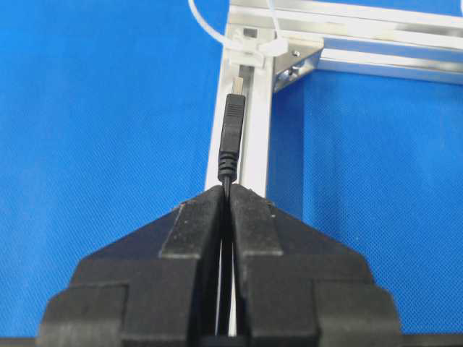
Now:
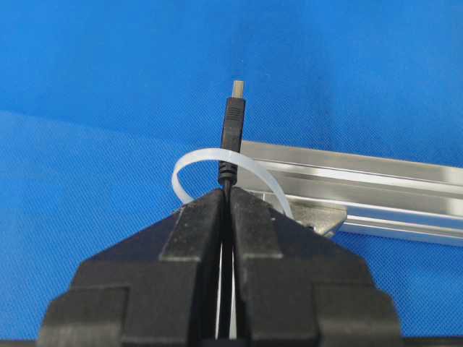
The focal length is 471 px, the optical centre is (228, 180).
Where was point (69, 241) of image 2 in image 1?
[105, 78]
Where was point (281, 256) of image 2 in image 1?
on the gripper
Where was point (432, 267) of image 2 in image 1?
[392, 93]
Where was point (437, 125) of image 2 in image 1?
out of view
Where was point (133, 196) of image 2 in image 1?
[155, 48]
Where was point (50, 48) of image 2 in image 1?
out of view
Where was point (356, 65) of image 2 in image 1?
out of view
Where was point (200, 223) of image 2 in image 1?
on the gripper
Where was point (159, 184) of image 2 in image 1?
[175, 40]
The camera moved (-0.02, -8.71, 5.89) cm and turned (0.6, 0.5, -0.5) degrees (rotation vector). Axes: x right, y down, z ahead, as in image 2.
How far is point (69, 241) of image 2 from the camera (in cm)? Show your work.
Same point in image 1: (105, 78)
Lens distortion: small
Without the rotation = (105, 78) rotated by (-0.6, -0.5, 0.5) degrees = (102, 82)
Shift in y = 82 - 241 = -159 px
Pixels from centre = 82 - 180 = -98 px
Depth = (focal length * move down - pixels from centre * move ahead) / shift = (471 * (-8.71) - (-98) * 5.89) / (-159) = (-4102.41 - (-577.22)) / (-159) = -3525.19 / (-159) = 22.2 cm
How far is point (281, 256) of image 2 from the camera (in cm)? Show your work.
Same point in image 1: it moves with the camera, so can't triangulate
Depth ≈ 8.7 cm
